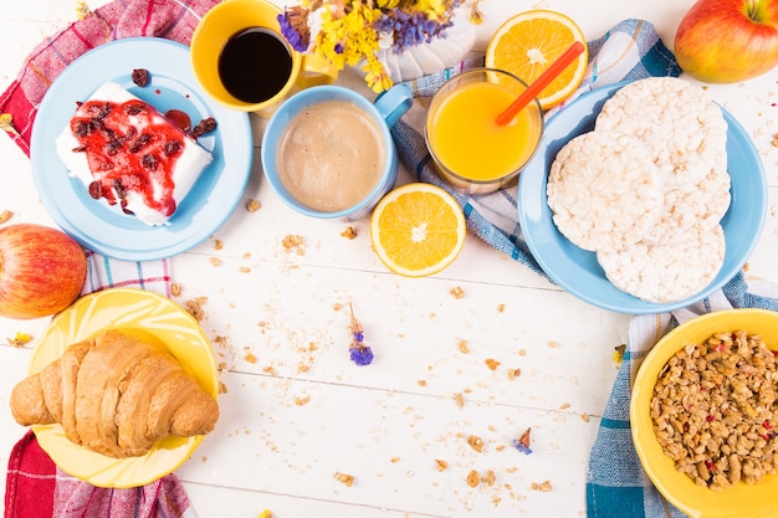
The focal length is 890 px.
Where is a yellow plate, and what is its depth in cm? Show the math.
Position in the image: (163, 336)
Edge pixels: (108, 485), (138, 291)
Apparent size = sqrt((138 - 108)^2 + (485 - 291)^2) = 196 px
Actual size: about 16.2 cm
Depth = focal length * actual size / apparent size = 890 * 16.2 / 196 = 73.6 cm
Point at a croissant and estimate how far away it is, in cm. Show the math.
Position in the image: (114, 395)
Edge pixels: (13, 390), (216, 405)
Apparent size = sqrt((216 - 13)^2 + (405 - 390)^2) = 204 px
Actual size: about 15.9 cm
Depth = focal length * actual size / apparent size = 890 * 15.9 / 204 = 69.4 cm
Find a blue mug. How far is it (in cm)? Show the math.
Position in the image: (333, 150)
Edge pixels: (272, 189), (411, 98)
Apparent size = sqrt((411 - 272)^2 + (189 - 98)^2) = 166 px
Actual size: about 13.0 cm
Depth = focal length * actual size / apparent size = 890 * 13.0 / 166 = 69.7 cm
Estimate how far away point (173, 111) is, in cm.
73.5
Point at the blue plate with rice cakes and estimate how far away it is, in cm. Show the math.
Position in the image: (585, 262)
Edge pixels: (518, 213), (764, 213)
Apparent size = 764 - 518 = 246 px
Actual size: about 19.2 cm
Depth = focal length * actual size / apparent size = 890 * 19.2 / 246 = 69.5 cm
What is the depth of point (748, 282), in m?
0.72
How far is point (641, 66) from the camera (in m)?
0.72
